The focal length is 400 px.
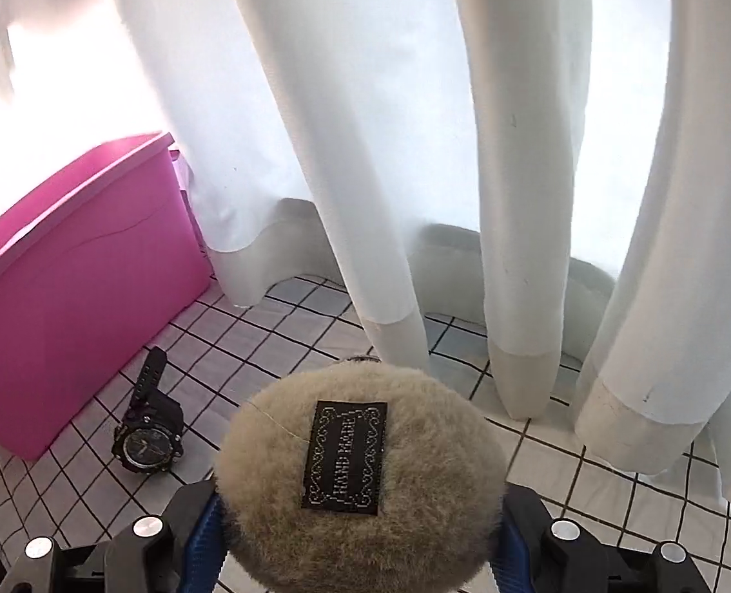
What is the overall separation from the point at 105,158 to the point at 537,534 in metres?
0.592

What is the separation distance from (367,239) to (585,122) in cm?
15.5

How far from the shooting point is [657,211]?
0.146m

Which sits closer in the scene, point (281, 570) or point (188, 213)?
point (281, 570)

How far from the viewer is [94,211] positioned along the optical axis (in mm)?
273

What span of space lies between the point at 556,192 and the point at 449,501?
0.490 feet

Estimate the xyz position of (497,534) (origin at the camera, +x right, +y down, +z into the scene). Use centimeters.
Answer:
(3.2, 5.5, 7.8)

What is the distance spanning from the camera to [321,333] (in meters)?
0.353

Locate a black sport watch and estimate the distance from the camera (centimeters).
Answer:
(148,427), 24.4 centimeters

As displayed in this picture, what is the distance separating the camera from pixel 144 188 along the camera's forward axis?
31.2cm

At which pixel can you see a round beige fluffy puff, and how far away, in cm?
(361, 485), 7.7 cm

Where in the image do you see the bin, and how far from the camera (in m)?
(64, 305), 0.273 m

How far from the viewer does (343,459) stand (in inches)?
3.16

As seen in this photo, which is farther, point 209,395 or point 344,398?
point 209,395

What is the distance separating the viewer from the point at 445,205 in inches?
11.86

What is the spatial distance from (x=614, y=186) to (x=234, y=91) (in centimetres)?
30.1

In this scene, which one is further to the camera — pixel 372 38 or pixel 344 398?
pixel 372 38

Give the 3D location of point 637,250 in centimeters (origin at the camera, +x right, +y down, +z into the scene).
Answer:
(14.0, -3.0, 17.0)

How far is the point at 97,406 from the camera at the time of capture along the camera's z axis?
1.056 feet

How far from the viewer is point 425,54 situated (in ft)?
0.737
